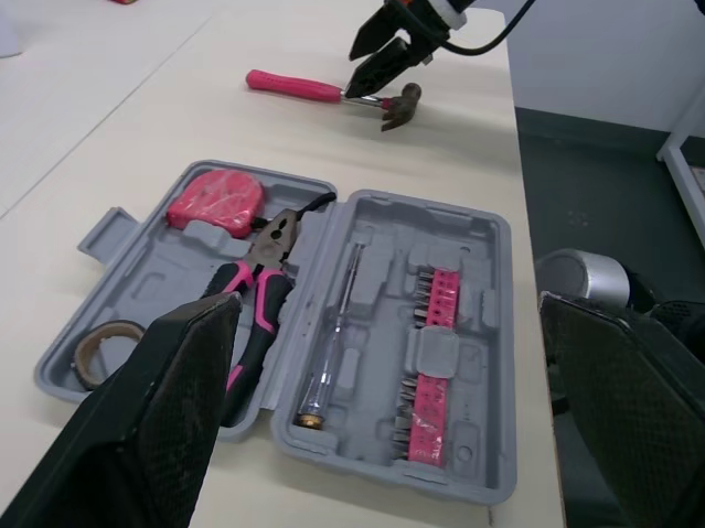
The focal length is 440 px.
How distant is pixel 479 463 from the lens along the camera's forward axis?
0.21 metres

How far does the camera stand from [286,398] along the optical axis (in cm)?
21.3

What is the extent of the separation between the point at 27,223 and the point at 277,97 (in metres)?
0.25

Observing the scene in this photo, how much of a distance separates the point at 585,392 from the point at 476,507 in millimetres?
155

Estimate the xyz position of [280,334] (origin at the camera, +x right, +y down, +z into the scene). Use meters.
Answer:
(-0.039, 0.039, 0.239)

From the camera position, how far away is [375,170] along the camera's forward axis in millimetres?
375

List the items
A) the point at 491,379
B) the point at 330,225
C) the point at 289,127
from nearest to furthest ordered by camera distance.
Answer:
the point at 491,379, the point at 330,225, the point at 289,127

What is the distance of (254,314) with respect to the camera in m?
0.25

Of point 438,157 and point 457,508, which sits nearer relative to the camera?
point 457,508

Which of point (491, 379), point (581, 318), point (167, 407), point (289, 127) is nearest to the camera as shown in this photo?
point (167, 407)

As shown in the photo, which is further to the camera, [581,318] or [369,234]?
[369,234]

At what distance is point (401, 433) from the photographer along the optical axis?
0.22 m

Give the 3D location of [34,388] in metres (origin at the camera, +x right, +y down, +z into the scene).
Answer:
(-0.169, 0.066, 0.230)

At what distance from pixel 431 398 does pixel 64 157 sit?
35.4 centimetres

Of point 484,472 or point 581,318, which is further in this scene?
point 484,472

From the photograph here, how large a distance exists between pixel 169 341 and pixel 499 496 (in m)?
0.18

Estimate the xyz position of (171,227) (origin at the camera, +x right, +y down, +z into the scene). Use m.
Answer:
(-0.127, -0.025, 0.305)

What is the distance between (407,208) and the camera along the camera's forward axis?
0.31 meters

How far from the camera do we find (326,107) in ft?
1.44

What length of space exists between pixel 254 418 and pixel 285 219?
141 millimetres

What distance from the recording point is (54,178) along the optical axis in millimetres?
345

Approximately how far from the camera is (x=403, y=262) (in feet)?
0.95

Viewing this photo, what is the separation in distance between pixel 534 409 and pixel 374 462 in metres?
0.10
